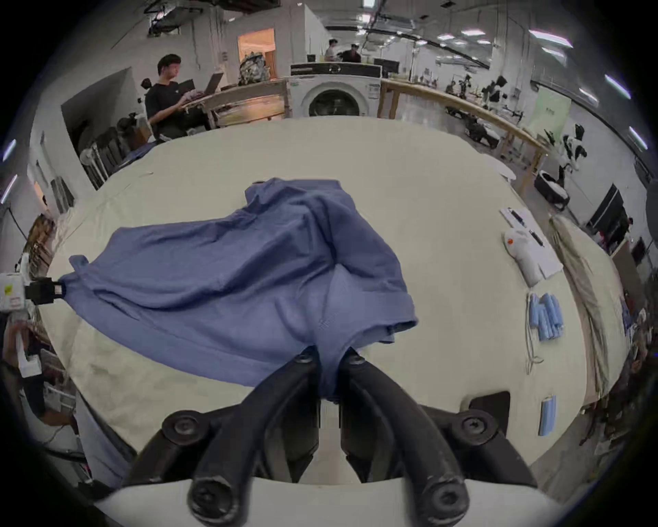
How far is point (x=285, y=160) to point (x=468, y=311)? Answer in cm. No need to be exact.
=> 50 centimetres
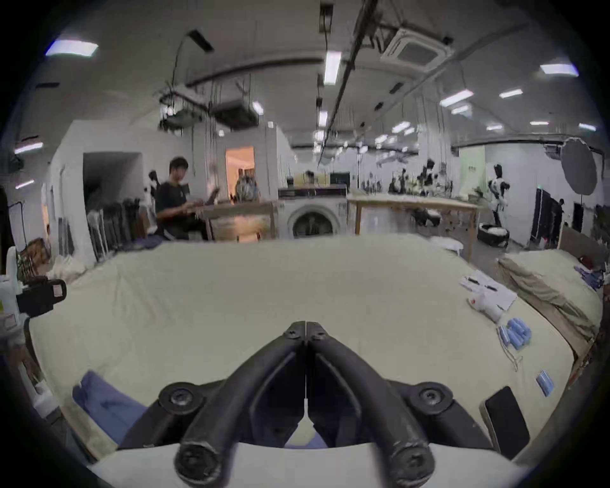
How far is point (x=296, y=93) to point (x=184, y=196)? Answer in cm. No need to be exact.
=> 740 centimetres
